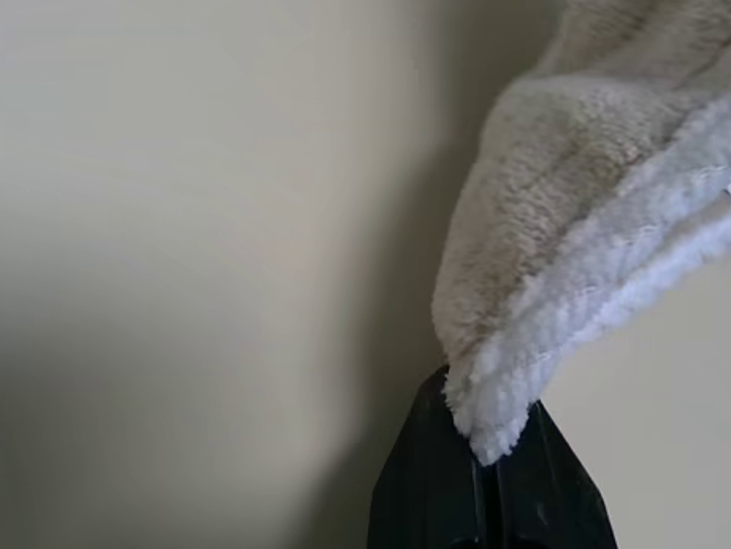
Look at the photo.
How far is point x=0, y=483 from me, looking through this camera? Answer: Somewhere near 84 millimeters.
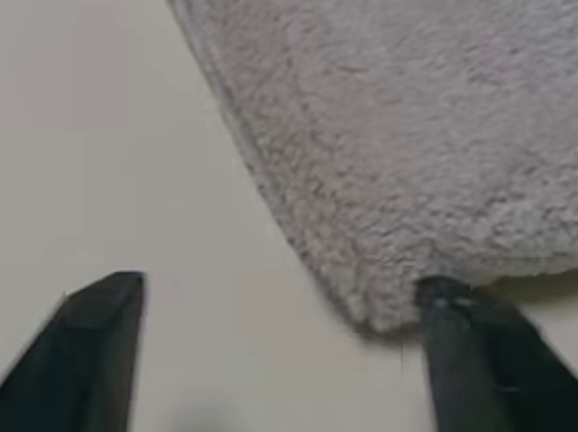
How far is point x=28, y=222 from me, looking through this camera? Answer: Somewhere near 175 millimeters.
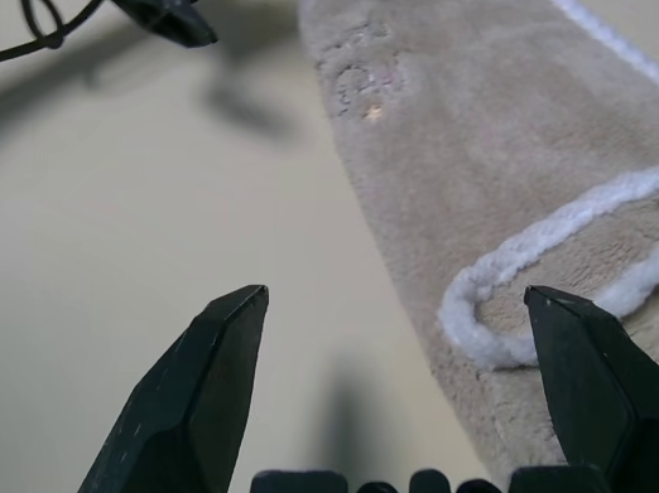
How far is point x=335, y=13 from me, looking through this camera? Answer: Somewhere near 255 millimeters.
